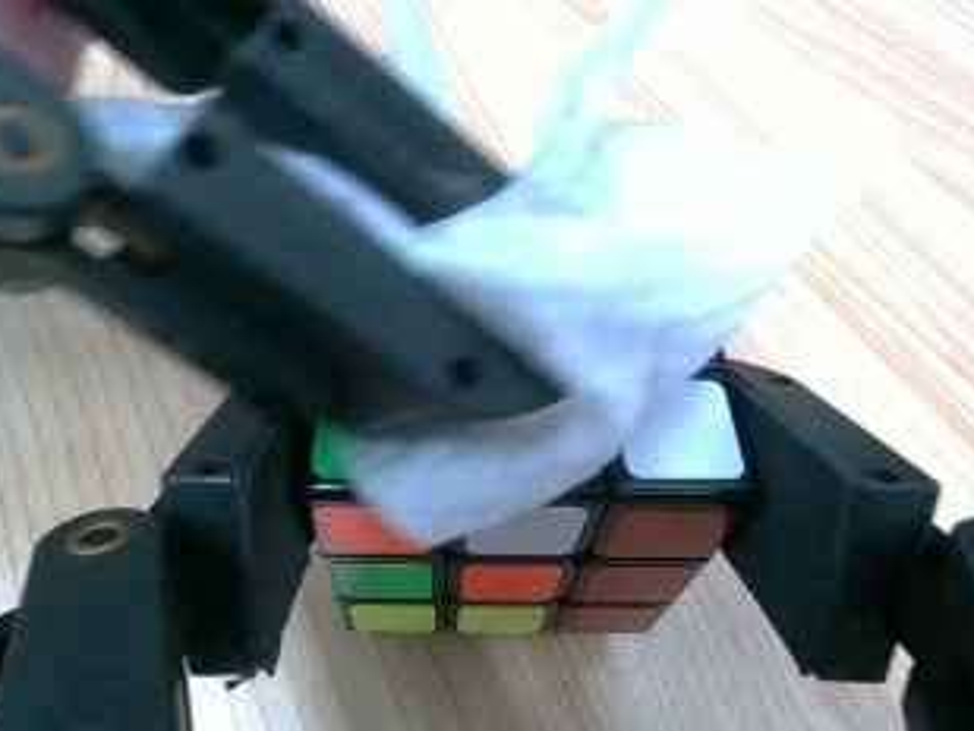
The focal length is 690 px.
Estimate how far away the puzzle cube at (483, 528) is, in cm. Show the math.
Real span ≈ 6.2 cm
Endpoints: (316, 554), (749, 488)
Span in the image = sqrt((749 - 316)^2 + (554 - 488)^2) = 438 px
Depth = focal length * real span / span in the image = 690 * 6.2 / 438 = 9.8 cm
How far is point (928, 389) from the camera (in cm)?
17.2
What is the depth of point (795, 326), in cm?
18.1
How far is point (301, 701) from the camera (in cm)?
12.8
